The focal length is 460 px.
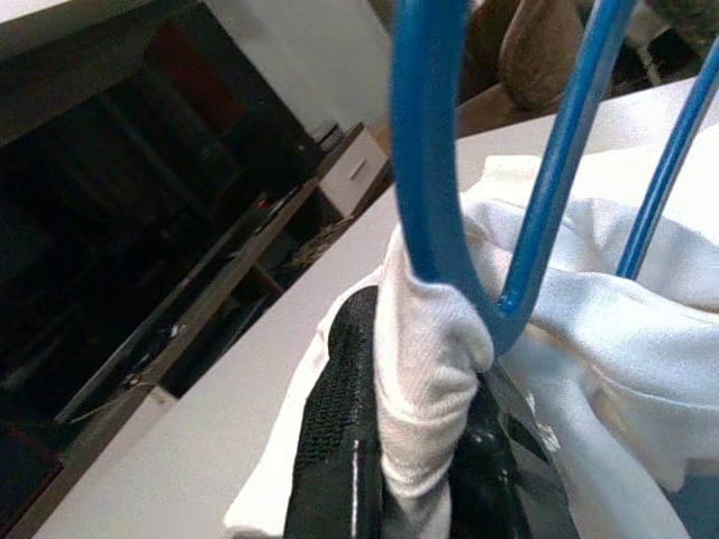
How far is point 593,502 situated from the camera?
8.7 cm

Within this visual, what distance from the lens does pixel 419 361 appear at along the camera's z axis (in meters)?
0.057

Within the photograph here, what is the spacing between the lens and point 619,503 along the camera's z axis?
86 millimetres

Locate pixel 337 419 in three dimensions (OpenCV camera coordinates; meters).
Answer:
(-0.003, 0.020, 0.061)

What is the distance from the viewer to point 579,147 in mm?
70

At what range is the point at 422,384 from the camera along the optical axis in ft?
0.187

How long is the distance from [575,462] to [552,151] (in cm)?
6.0

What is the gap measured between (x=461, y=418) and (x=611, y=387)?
2.12 inches

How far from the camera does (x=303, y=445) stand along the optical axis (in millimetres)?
62

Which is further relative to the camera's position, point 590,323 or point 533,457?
point 590,323

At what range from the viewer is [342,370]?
6.8 cm

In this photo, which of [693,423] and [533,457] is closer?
[533,457]

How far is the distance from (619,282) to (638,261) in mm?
34

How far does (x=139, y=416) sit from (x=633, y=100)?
3.815 feet

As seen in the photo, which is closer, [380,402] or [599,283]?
[380,402]

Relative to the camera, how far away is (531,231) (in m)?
0.070

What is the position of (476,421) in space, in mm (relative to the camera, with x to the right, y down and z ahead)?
(16, 21, 61)

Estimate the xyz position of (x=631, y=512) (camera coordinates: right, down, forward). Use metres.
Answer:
(0.051, 0.046, 0.086)

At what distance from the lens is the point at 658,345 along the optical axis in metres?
0.092

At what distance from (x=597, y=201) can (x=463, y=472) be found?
0.345 ft
